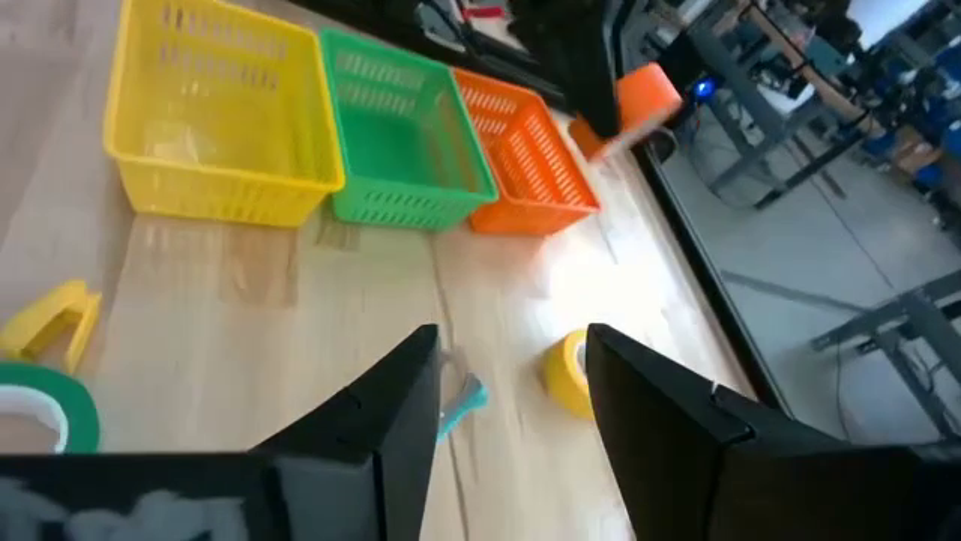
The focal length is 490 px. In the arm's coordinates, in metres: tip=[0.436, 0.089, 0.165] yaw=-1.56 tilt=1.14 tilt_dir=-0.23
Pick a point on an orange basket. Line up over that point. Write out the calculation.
Orange basket: at (524, 154)
Spot straight below the gripper: (329, 528)
Error right in the image ≈ 0.120 m
Error up in the image ≈ 0.345 m
Image right, in the arm's axes = (cos(yaw), sin(yaw)) = (cos(-1.56), sin(-1.56)) = (0.011, -1.000)
Image up, in the arm's axes = (-sin(yaw), cos(yaw)) = (1.000, 0.011)
Move = error right × image right + error up × image up = 0.120 × (0.011, -1.000) + 0.345 × (1.000, 0.011) = (0.346, -0.116) m
Goal = tip + move = (0.436, 0.089) + (0.346, -0.116) = (0.782, -0.027) m
Distance to move = √(0.346² + (-0.116)²) = 0.365 m
Already lined up (within 0.02 m)? 0.365 ≥ 0.02, so no
